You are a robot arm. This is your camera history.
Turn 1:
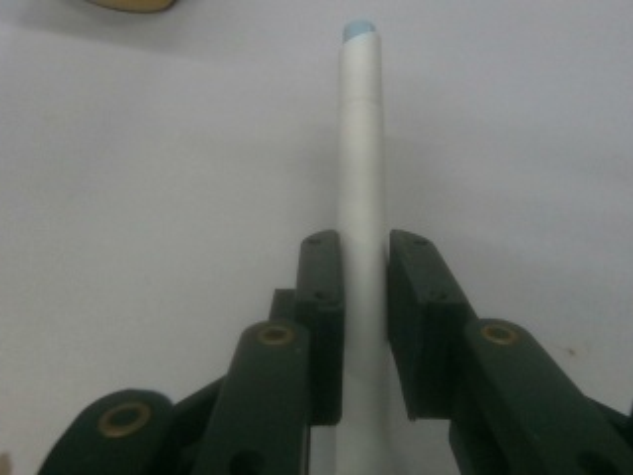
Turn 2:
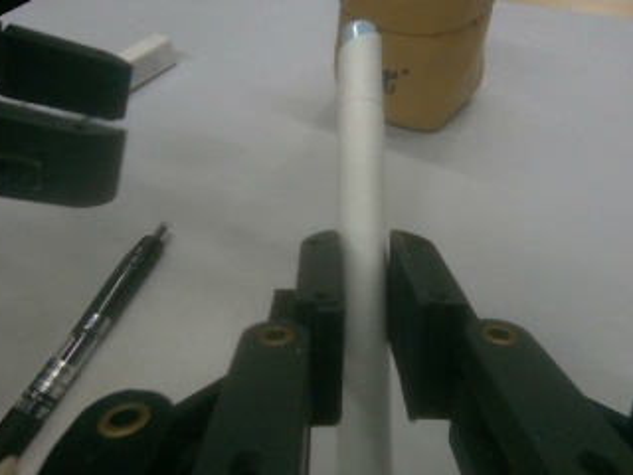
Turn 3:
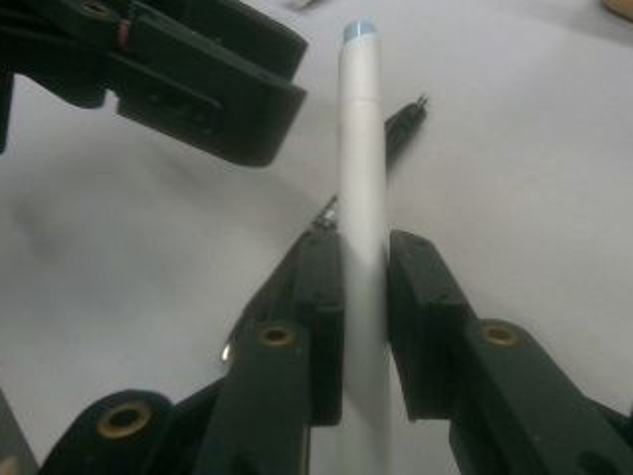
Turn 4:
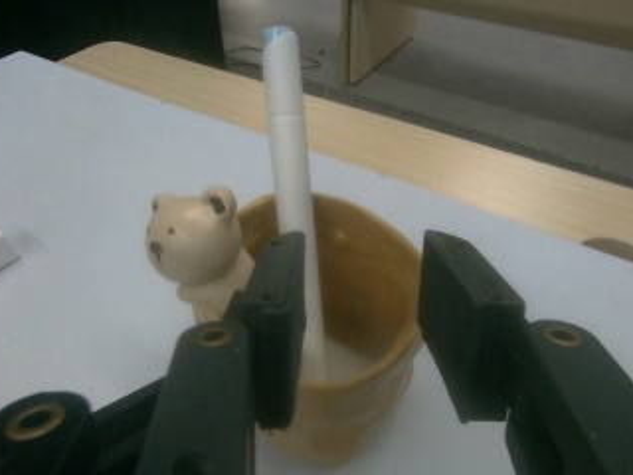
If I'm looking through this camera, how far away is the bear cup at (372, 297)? 0.171 m
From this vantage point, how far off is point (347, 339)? 0.199 m
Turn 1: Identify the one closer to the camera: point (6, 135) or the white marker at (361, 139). the white marker at (361, 139)
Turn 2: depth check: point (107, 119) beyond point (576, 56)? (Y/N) N
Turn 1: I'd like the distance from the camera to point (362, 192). 0.090 m
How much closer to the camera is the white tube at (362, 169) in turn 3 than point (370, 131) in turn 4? 0.264 m
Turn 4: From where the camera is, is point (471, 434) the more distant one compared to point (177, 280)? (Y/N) Y
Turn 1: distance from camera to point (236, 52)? 0.184 m
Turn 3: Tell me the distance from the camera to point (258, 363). 0.061 m
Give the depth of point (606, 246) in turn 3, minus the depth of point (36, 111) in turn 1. -0.028 m
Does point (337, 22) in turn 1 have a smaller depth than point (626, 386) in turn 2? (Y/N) N
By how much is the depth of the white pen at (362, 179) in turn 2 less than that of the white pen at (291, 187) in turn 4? 0.041 m
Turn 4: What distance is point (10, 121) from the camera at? 0.342 m
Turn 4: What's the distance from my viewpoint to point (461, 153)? 0.335 m
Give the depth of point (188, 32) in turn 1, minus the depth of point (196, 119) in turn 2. -0.089 m
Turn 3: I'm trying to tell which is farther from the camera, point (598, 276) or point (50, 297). point (50, 297)
